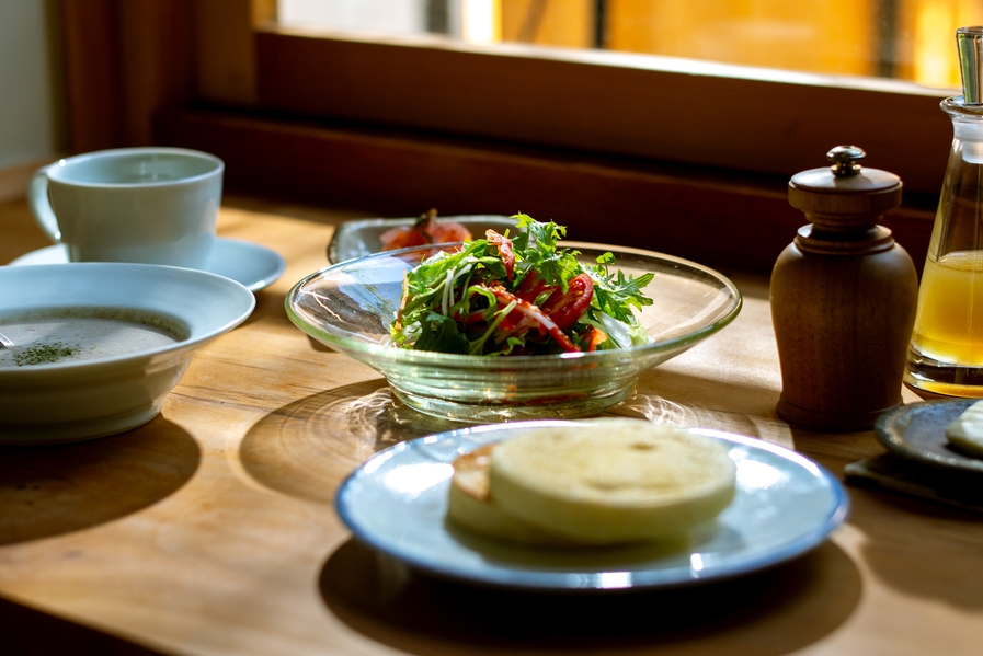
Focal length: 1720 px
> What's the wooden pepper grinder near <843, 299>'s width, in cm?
It's about 6 centimetres across.
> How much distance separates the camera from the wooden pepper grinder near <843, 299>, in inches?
Its depth is about 30 inches.
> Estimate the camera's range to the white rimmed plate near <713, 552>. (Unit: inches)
Looks like 25 inches.
